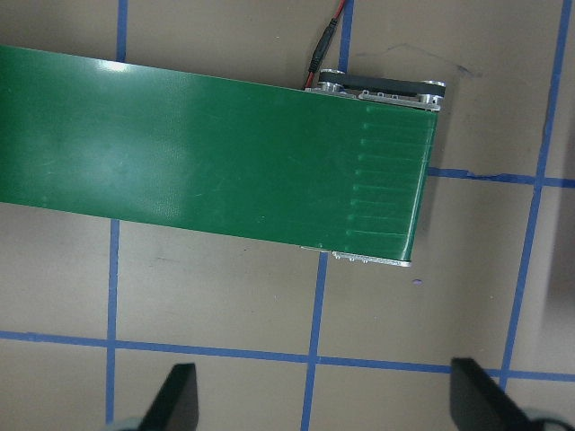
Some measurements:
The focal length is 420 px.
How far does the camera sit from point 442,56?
About 45.3 cm.
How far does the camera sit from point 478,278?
About 49.3 cm.
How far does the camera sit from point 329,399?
About 51.6 cm.
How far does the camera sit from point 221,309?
About 49.7 cm.
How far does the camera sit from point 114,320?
About 49.8 cm.
